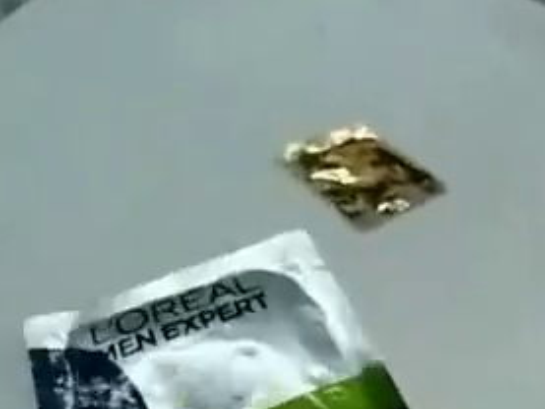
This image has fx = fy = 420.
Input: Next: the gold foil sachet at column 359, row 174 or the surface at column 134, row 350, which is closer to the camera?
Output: surface at column 134, row 350
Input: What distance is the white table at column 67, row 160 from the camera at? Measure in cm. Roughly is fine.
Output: 22
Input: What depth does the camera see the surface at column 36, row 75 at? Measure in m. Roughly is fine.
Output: 0.32
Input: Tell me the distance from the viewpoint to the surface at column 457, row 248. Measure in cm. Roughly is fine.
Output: 18
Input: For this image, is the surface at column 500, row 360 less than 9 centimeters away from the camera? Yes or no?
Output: No
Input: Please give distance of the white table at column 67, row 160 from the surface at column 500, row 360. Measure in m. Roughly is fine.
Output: 0.24
